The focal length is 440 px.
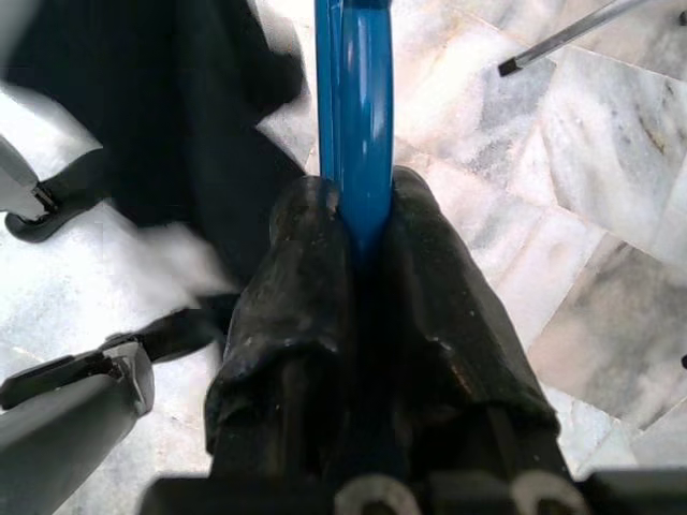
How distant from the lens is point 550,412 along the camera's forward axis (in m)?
0.069

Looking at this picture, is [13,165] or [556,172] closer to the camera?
[13,165]

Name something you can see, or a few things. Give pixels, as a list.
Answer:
- blue wire [354, 108]

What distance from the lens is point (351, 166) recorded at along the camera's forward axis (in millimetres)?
71

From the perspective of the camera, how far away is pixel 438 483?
0.061 metres

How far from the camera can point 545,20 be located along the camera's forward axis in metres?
0.803

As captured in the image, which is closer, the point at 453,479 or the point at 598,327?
the point at 453,479

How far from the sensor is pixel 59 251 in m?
0.679

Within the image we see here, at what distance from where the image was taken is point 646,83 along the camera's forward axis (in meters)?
0.831

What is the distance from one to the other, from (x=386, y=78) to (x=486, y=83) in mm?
808

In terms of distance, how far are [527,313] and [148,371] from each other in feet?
2.085

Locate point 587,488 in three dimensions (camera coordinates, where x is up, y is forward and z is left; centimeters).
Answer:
(-3.3, 6.0, -3.4)

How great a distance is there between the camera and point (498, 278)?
0.785 m

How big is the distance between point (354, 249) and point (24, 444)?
11.67 inches

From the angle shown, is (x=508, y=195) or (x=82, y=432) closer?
(x=82, y=432)

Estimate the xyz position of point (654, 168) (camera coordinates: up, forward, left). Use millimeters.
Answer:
(159, 831, -597)

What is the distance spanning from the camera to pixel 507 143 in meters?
0.790

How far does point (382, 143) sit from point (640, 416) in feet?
3.243
